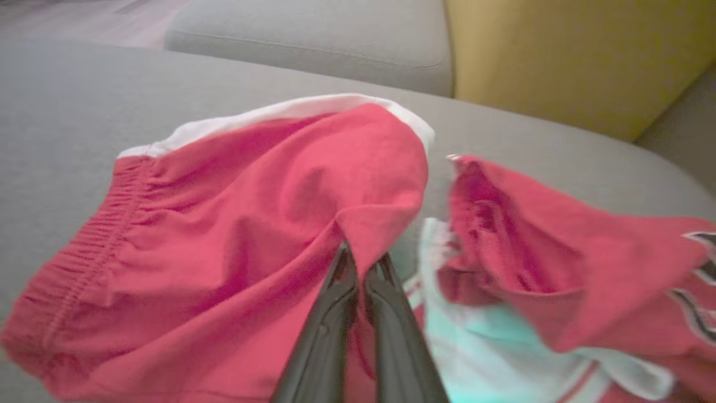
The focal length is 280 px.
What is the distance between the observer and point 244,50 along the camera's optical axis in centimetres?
47.2

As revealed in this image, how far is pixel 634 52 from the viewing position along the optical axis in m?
0.339

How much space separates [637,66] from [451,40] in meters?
0.318

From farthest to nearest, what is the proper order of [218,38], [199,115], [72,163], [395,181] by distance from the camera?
[218,38]
[199,115]
[72,163]
[395,181]

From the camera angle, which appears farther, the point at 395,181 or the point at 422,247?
the point at 422,247

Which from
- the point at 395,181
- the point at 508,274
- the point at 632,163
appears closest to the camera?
the point at 395,181

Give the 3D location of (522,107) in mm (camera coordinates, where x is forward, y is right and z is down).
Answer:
(430, 259, -184)

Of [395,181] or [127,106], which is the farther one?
[127,106]

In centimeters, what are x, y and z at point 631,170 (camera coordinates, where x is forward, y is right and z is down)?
(28.3, 29.2, -5.7)

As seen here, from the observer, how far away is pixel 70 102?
254mm

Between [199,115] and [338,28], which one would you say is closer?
[199,115]

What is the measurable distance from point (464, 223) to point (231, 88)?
274mm

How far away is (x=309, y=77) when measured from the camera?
12.95 inches

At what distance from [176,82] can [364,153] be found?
11.60 inches

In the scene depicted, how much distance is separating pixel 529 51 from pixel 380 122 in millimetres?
398

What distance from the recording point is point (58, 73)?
295mm

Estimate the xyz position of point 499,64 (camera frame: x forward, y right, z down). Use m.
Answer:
(0.413, 0.215, -0.243)

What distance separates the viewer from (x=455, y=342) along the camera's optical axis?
0.448 feet

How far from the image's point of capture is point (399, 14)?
1.764ft

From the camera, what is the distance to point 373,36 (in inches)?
18.87

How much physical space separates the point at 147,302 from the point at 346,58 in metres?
0.479

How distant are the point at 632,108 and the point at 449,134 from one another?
36.1 centimetres

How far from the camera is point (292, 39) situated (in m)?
0.469
